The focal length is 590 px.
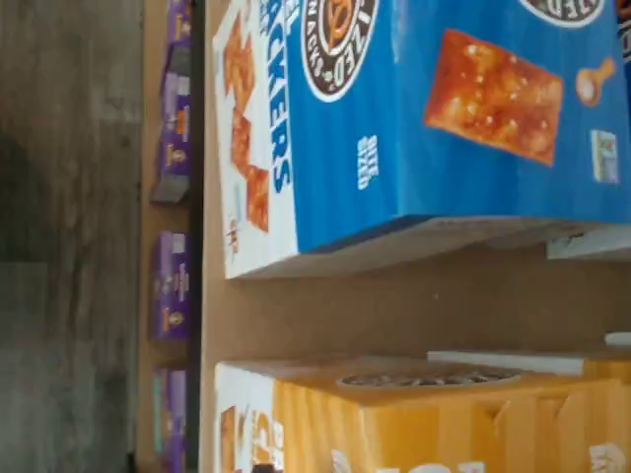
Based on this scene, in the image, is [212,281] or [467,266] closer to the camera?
[212,281]

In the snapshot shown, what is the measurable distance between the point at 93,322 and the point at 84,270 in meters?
0.09

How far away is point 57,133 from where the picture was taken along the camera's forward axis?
39.01 inches

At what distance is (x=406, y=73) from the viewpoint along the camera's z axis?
0.455ft

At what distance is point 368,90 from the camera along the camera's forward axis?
15.4 cm

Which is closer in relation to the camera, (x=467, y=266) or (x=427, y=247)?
(x=427, y=247)

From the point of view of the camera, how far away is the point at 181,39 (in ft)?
2.64

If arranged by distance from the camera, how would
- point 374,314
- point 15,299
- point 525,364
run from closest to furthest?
1. point 525,364
2. point 374,314
3. point 15,299

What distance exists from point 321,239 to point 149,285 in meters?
0.73

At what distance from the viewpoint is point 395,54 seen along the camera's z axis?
140mm

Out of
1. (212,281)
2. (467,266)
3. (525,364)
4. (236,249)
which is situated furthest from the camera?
(467,266)

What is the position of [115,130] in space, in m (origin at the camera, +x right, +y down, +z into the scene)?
(-0.357, -0.200, 1.024)

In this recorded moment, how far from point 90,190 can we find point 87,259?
0.12m

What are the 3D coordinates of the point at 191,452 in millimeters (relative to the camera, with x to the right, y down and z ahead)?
(-75, 117, 341)

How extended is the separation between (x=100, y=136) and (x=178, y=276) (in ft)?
1.28

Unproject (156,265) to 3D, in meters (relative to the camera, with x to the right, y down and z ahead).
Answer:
(-0.227, 0.025, 0.804)

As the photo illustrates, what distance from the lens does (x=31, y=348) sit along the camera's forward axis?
93.3cm

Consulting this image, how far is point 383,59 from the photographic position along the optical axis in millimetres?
146

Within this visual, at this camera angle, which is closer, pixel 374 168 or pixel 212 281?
pixel 374 168

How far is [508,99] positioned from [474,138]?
0.044ft

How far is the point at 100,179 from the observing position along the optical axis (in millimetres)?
1003

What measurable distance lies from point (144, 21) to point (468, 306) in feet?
2.80

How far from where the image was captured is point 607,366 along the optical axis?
0.23 meters
